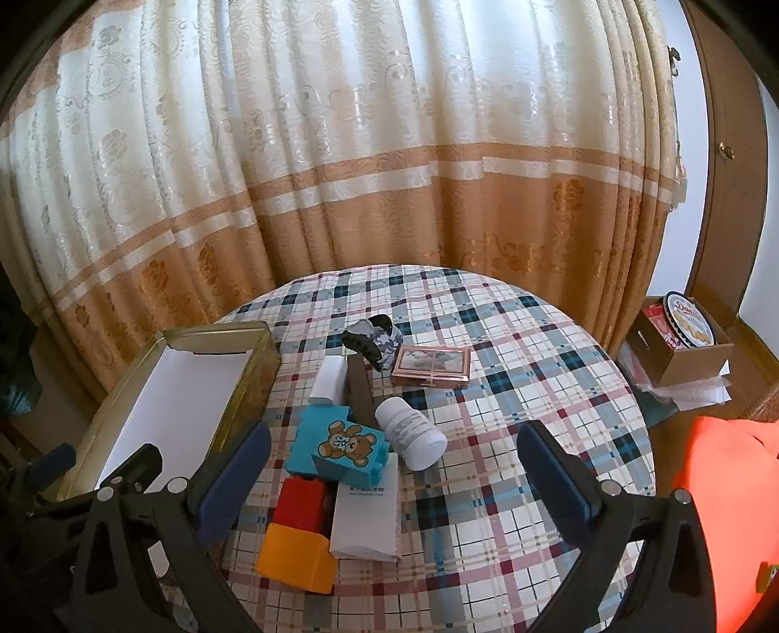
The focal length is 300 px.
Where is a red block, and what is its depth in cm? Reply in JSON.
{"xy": [299, 504], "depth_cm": 17.0}
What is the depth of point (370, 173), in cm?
43.8
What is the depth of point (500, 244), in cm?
60.3
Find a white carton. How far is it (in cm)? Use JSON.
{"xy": [365, 520], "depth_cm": 16.3}
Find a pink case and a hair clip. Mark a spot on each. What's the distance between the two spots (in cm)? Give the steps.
Pink case: at (431, 364), depth ≈ 27.9 cm
Hair clip: at (373, 338), depth ≈ 30.2 cm
Difference in the image plane ≈ 6.1 cm
Depth difference = 30.2 − 27.9 = 2.3 cm
Distance = √(difference in the image plane² + depth difference²) = √(6.1² + 2.3²) = 6.5 cm
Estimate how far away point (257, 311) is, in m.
0.426
